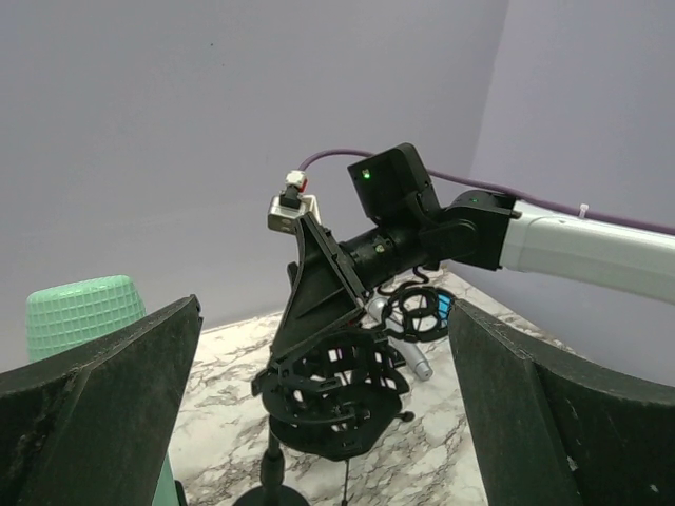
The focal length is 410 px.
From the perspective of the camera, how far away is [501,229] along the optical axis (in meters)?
0.374

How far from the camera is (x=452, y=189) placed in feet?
3.320

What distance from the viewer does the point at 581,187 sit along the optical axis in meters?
0.805

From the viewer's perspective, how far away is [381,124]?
813 mm

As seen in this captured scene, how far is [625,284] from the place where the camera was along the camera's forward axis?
339 millimetres

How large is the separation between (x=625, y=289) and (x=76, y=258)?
2.276ft

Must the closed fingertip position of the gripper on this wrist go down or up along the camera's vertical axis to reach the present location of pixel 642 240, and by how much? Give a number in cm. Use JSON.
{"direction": "up", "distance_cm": 3.2}

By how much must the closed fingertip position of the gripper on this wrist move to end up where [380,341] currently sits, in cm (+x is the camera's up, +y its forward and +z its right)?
(-4.7, 17.7, 3.8)

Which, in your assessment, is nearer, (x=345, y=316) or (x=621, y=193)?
(x=345, y=316)

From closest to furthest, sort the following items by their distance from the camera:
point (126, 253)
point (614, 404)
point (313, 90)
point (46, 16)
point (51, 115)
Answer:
point (614, 404) → point (46, 16) → point (51, 115) → point (126, 253) → point (313, 90)

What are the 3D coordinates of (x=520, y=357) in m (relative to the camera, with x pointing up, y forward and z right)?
(-0.022, 0.091, 0.040)

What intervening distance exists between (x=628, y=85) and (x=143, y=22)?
772 mm

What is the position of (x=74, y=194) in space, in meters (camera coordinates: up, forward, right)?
(0.090, 0.579, -0.376)

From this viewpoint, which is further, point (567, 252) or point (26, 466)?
point (567, 252)

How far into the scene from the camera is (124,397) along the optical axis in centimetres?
9.8

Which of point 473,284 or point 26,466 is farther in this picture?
point 473,284

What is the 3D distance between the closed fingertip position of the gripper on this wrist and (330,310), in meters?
0.200

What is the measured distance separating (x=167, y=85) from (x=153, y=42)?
5.6 cm

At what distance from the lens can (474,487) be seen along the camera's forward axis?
0.552m

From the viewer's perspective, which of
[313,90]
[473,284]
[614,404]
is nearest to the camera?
[614,404]

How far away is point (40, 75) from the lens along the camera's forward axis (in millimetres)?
504

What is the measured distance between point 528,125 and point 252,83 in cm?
58.3

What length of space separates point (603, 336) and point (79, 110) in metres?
0.986

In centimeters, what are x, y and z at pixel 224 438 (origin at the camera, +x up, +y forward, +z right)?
(-25.6, 58.4, -16.5)

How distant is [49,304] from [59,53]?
50.5 centimetres

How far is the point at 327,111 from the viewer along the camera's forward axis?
0.736 meters

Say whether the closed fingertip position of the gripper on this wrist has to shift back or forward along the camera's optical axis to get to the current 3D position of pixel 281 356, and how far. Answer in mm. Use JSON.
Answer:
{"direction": "forward", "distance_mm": 181}
